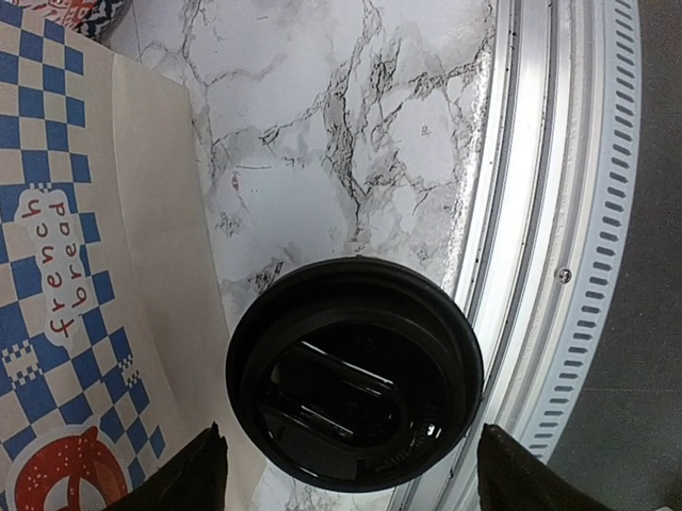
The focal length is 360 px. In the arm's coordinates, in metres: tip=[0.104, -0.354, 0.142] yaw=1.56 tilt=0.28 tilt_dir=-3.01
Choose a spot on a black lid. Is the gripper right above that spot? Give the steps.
Black lid: at (356, 366)
Where the gripper would land: (352, 421)
Error right in the image ≈ 0.001 m
Error up in the image ≈ 0.021 m
Image right, in the arm's axes = (cos(yaw), sin(yaw)) = (cos(1.56), sin(1.56)) = (0.011, 1.000)
Image up, in the arm's axes = (-sin(yaw), cos(yaw)) = (-1.000, 0.011)
Move = error right * image right + error up * image up = 0.001 * (0.011, 1.000) + 0.021 * (-1.000, 0.011) = (-0.021, 0.001) m
Goal = tip + move = (0.104, -0.354) + (-0.021, 0.001) = (0.083, -0.353) m
Length of the move = sqrt((-0.021)^2 + 0.001^2) = 0.021 m
Lined up (within 0.02 m)? 0.021 >= 0.02, so no
